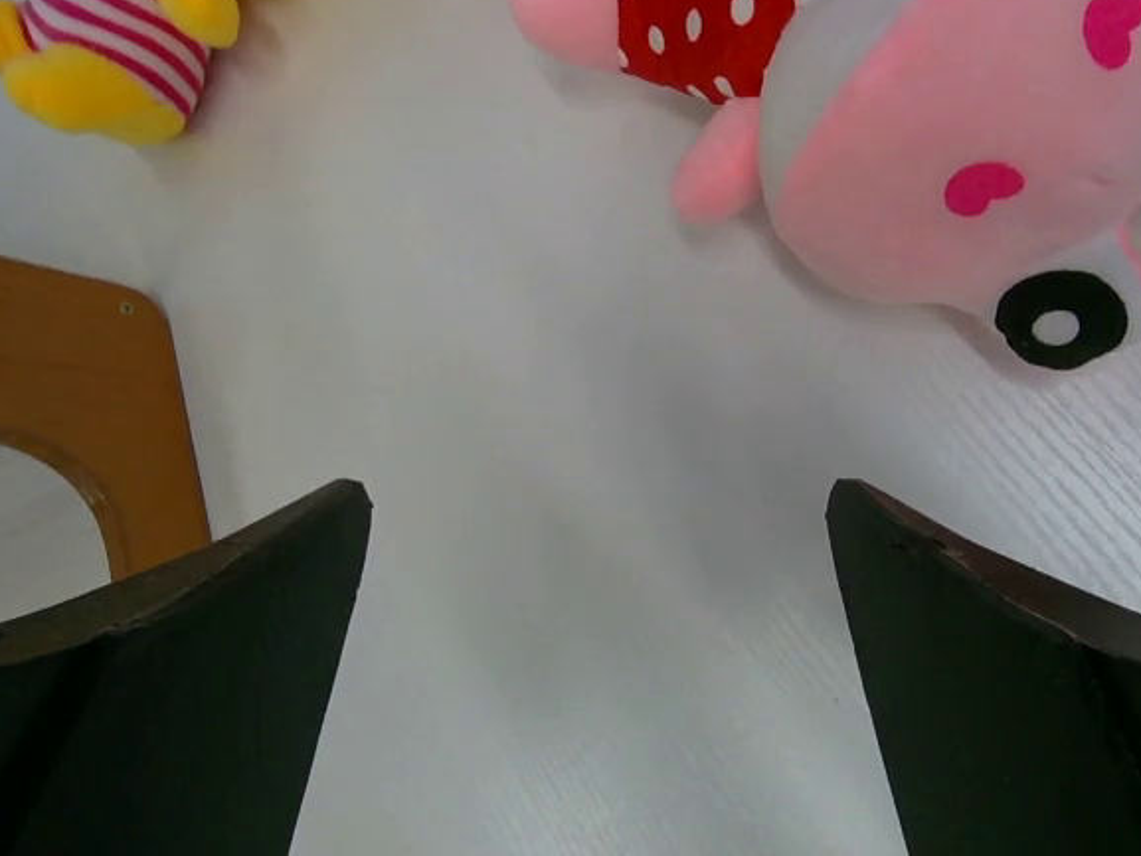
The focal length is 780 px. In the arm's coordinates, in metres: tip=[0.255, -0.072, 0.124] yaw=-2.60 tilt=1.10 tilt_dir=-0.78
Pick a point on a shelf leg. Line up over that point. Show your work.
Shelf leg: at (103, 402)
Spot straight below the gripper: (748, 504)
Error right in the image: about -0.261 m
Error up in the image: about 0.041 m
Image right, in the arm's axes = (cos(yaw), sin(yaw)) = (cos(-2.60), sin(-2.60)) = (-0.857, -0.516)
Image up, in the arm's axes = (-sin(yaw), cos(yaw)) = (0.516, -0.857)
Move = error right * image right + error up * image up = -0.261 * (-0.857, -0.516) + 0.041 * (0.516, -0.857) = (0.245, 0.100) m
Target = tip + move = (0.255, -0.072) + (0.245, 0.100) = (0.500, 0.028) m
Distance to move = sqrt(0.245^2 + 0.100^2) = 0.265 m
Lined up already (within 0.02 m)? 0.265 >= 0.02, so no
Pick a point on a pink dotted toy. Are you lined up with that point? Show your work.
Pink dotted toy: at (934, 125)
Spot straight below the gripper: (748, 504)
Error right in the image: about 0.064 m
Error up in the image: about 0.076 m
Image right, in the arm's axes = (cos(yaw), sin(yaw)) = (cos(-2.60), sin(-2.60)) = (-0.857, -0.516)
Image up, in the arm's axes = (-sin(yaw), cos(yaw)) = (0.516, -0.857)
Move = error right * image right + error up * image up = 0.064 * (-0.857, -0.516) + 0.076 * (0.516, -0.857) = (-0.016, -0.098) m
Target = tip + move = (0.255, -0.072) + (-0.016, -0.098) = (0.239, -0.170) m
Distance to move = sqrt((-0.016)^2 + (-0.098)^2) = 0.099 m
Lined up (within 0.02 m)? 0.099 >= 0.02, so no
